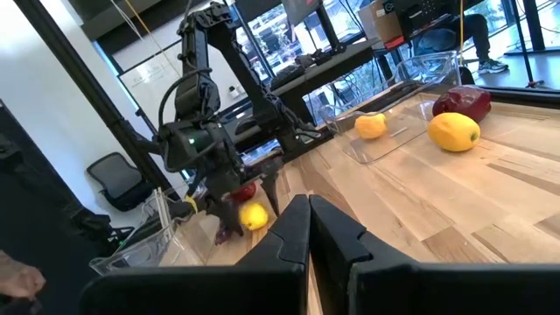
[request] If you measured from the camera, would the point at (61, 119) or the point at (359, 73) be closer?
[reply] It's the point at (359, 73).
[request] depth of the point at (454, 38)
I need it in meters.
[reply] About 2.4 m from the camera.
[request] please estimate depth for the point at (81, 220)
I need it in meters.
[reply] It's 0.8 m away.
